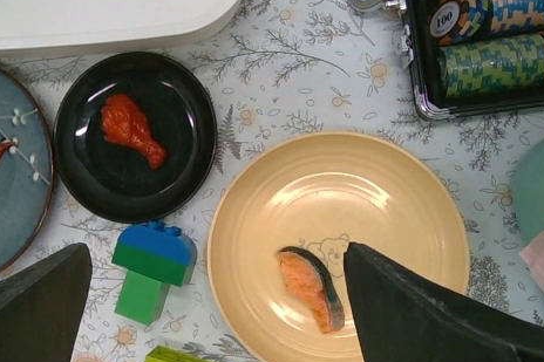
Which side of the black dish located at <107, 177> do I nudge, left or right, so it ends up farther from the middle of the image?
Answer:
Right.
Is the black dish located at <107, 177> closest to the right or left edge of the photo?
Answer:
Left.
